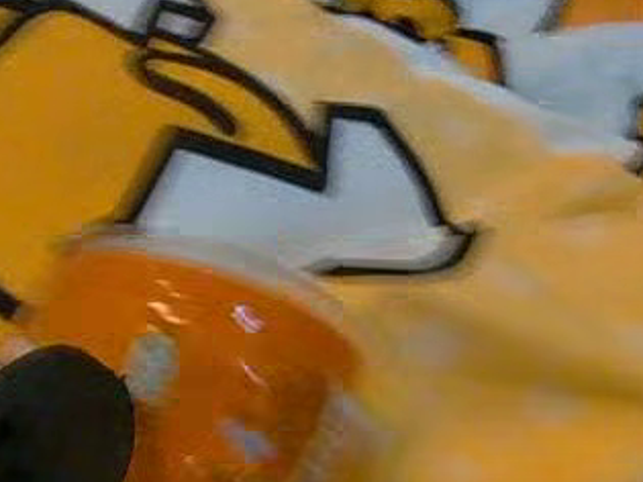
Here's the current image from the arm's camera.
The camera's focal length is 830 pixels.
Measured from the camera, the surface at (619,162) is 26 cm away.
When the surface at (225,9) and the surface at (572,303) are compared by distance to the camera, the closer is the surface at (572,303).
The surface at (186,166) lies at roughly 21 cm from the camera.
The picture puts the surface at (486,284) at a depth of 19 cm.
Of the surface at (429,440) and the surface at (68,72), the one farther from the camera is the surface at (68,72).
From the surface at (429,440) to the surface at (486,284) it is 4 cm.
